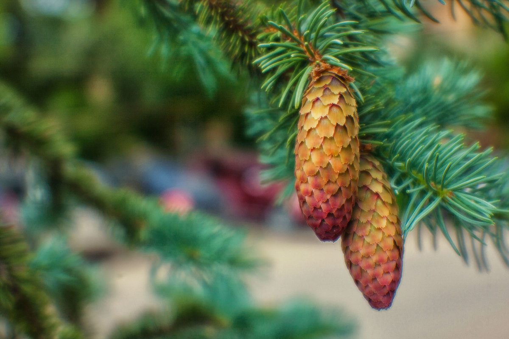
width of the hanging pine cone at 326,154 - 0.029 meters.
the hanging pine cone at 326,154 length estimate - 0.078 meters.
depth to the hanging pine cone at 326,154 - 0.267 meters.
